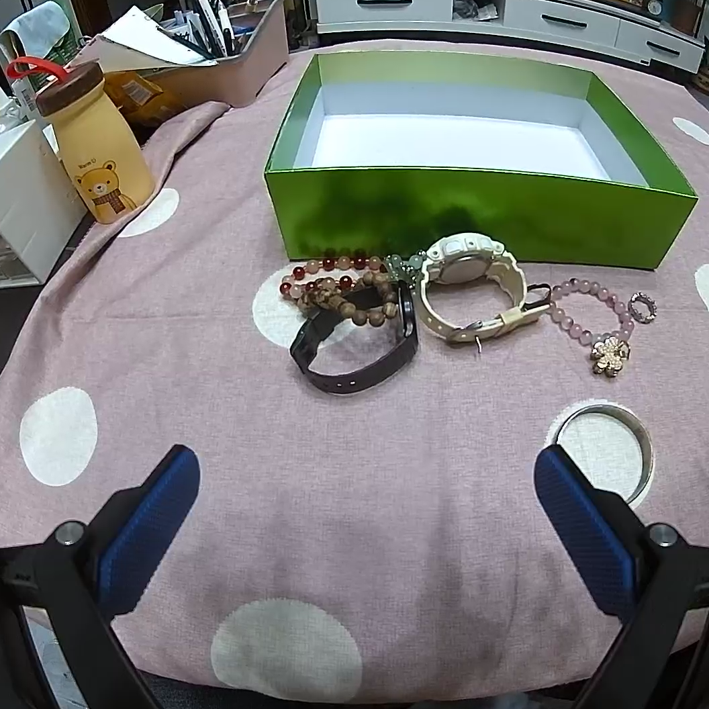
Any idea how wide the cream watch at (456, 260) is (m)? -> ~0.065m
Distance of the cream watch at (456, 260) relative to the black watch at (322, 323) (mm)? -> ~83mm
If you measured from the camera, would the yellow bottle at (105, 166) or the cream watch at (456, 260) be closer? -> The cream watch
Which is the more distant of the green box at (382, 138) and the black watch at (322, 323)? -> The green box
